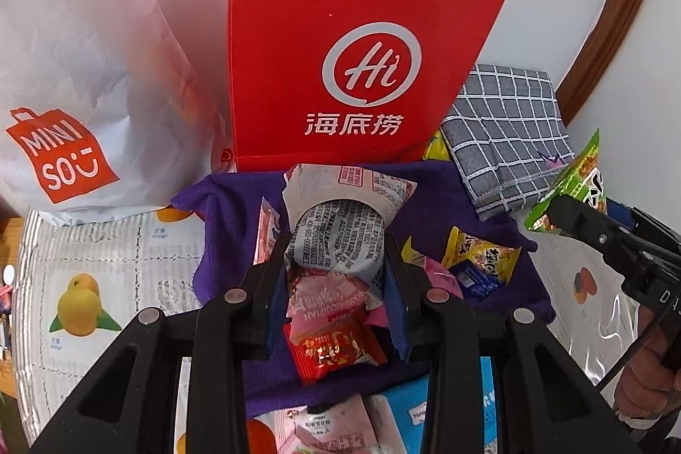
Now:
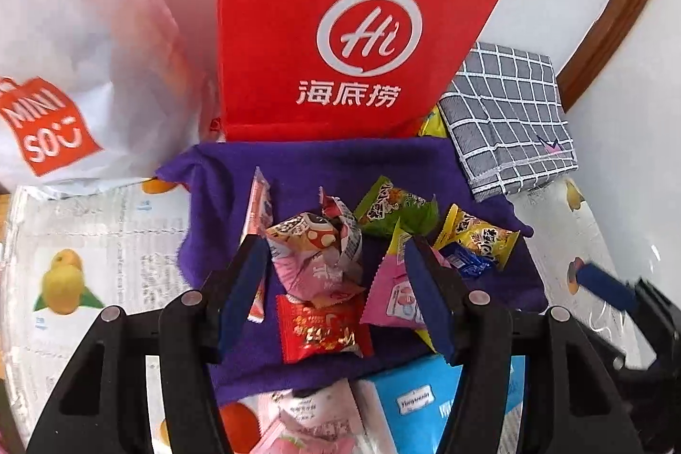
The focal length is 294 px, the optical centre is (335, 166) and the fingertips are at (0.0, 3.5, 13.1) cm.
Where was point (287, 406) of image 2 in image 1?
[302, 421]
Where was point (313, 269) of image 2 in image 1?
[323, 289]
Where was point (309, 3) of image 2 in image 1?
[313, 40]
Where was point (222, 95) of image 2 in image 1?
[233, 128]
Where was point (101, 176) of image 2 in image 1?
[117, 204]
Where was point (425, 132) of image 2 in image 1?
[428, 156]
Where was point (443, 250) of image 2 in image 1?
[452, 269]
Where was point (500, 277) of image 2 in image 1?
[505, 292]
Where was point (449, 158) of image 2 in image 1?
[453, 180]
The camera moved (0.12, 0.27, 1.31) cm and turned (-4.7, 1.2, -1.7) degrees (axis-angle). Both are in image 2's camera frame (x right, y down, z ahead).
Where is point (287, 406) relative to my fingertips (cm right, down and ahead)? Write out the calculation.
Same point in image 1: (302, 421)
Lens distortion: too large to triangulate
Depth by eye ≈ 15.6 cm
Right of the camera ≈ -3.4 cm
Down from the camera ≈ 17.2 cm
Offset = (right, down, depth) − fingertips = (-3.4, 17.2, 15.6) − (0.0, 3.5, 13.1) = (-3.4, 13.7, 2.5) cm
If I closed now, would that point be between the fingertips? no
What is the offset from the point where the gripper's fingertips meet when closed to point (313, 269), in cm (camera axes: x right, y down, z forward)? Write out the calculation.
Same point in image 1: (323, 289)
Lens distortion: small
With the camera's turn undone = (323, 289) rotated by (4.7, -1.2, 1.7) degrees = (314, 261)
Parallax in y = 261 − 269 = -8 px, too small to triangulate
Depth by eye ≈ 19.7 cm
Right of the camera ≈ -1.6 cm
Down from the camera ≈ 7.3 cm
Offset = (right, down, depth) − fingertips = (-1.6, 7.3, 19.7) − (0.0, 3.5, 13.1) = (-1.6, 3.8, 6.6) cm
If I closed now, would that point be between the fingertips? no
